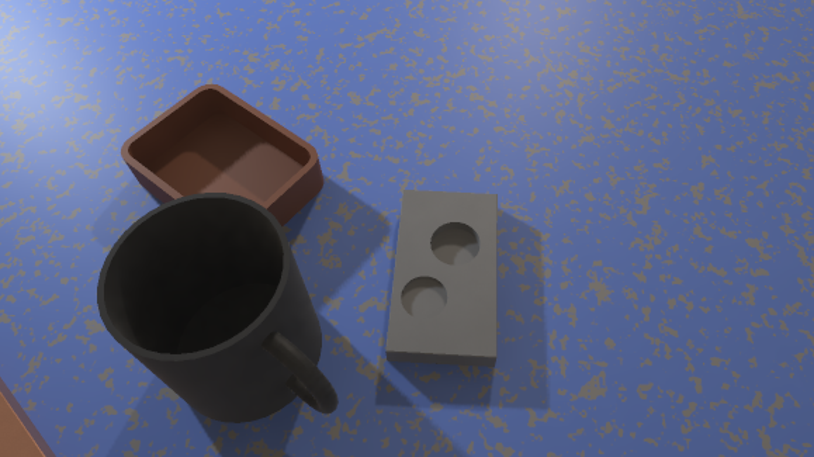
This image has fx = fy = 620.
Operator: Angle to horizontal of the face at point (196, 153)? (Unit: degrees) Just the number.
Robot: 0
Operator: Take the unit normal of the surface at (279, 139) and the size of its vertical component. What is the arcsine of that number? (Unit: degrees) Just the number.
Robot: 2
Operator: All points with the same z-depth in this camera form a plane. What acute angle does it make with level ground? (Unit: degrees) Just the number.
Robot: 31
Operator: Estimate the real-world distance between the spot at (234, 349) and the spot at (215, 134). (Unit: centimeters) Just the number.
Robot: 23.6
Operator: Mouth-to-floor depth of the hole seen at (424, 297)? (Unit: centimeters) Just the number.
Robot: 0.4
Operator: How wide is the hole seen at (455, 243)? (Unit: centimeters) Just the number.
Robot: 3.2
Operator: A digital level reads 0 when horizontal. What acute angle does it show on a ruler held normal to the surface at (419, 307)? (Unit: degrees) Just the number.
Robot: 89
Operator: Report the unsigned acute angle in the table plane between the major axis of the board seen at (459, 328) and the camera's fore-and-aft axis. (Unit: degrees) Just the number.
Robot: 8
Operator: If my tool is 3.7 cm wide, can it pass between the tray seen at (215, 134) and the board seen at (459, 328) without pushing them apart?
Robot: Yep
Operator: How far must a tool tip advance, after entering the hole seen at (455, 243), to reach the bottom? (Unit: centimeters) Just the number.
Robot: 0.8
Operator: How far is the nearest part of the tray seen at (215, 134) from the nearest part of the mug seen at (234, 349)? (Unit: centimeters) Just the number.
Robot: 2.0
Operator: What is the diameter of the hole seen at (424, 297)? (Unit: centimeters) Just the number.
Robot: 2.8
